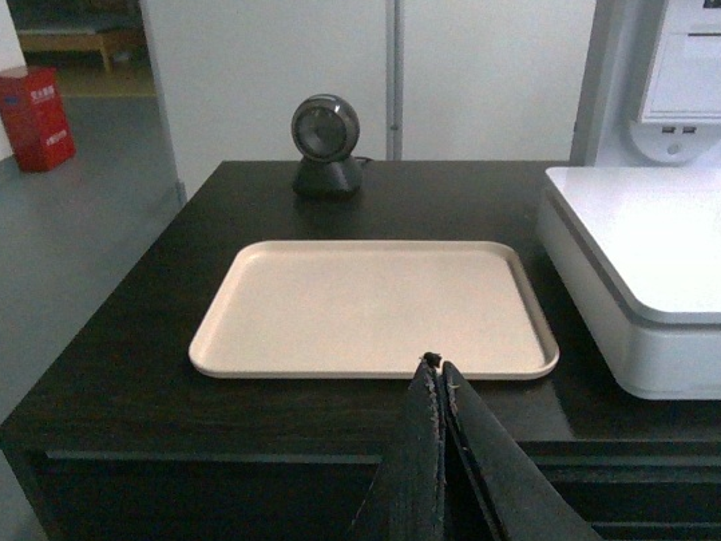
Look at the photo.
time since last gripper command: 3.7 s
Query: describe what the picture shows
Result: A gripper's dark pointed tips reach toward an empty beige tray on a dark table, with a round black device on a stand behind it, white equipment on the right and a red box on the floor at the back left.
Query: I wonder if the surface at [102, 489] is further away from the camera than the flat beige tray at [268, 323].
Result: Nope.
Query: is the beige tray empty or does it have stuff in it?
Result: The beige tray is empty.
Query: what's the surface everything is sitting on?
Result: a dark tabletop
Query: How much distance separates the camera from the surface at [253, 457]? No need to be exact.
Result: Roughly 385 millimetres.
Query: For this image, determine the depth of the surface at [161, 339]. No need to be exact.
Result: Its depth is about 484 millimetres.
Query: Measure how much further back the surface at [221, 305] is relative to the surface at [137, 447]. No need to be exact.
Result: The surface at [221, 305] is 126 millimetres farther back.
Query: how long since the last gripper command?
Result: It's been 3.7 s since the last gripper command.
